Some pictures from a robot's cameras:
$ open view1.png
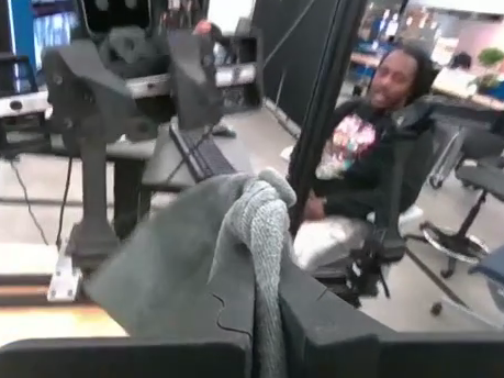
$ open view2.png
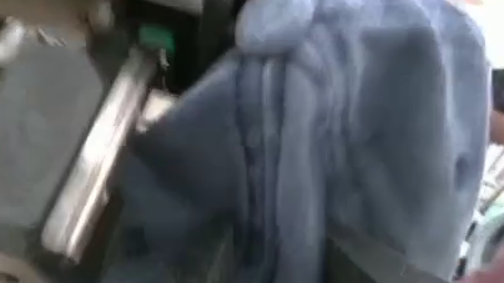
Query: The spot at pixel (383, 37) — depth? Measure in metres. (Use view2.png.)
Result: 0.098
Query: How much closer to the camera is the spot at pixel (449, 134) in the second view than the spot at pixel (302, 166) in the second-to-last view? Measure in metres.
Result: 0.562
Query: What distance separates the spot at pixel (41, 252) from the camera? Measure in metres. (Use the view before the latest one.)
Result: 0.741
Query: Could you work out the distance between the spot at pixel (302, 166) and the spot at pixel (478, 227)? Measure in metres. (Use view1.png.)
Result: 3.125
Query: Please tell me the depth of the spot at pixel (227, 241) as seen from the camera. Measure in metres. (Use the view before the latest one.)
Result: 0.105
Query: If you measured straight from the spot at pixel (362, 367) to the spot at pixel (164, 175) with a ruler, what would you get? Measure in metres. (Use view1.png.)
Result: 1.075
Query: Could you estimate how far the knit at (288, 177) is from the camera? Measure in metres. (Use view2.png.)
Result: 0.090
